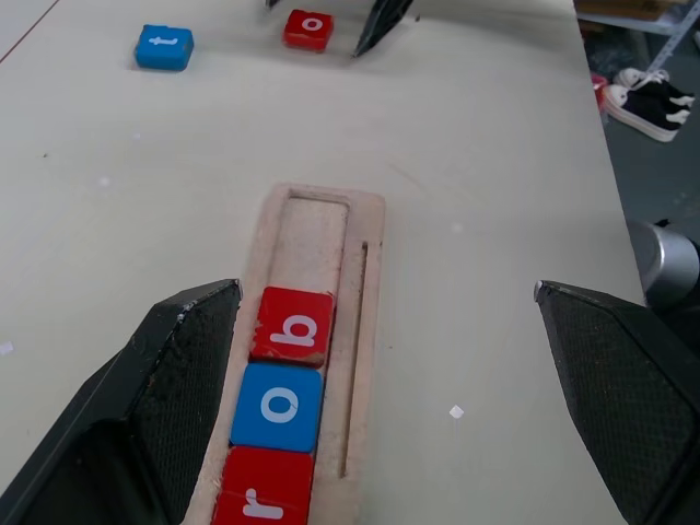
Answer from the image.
- closest to lens, point x=295, y=427 or point x=374, y=88: point x=295, y=427
- point x=302, y=142 to point x=374, y=88 dist (centimeters): 7.0
- point x=318, y=353–point x=63, y=178 distance (centimeters): 16.3
- farther object (point x=362, y=35 | point x=302, y=142): point x=362, y=35
- distance to point x=63, y=178 minus distance to point x=629, y=448 (centimeters): 14.8
- distance camera to point x=318, y=353 (centimeters): 17.1
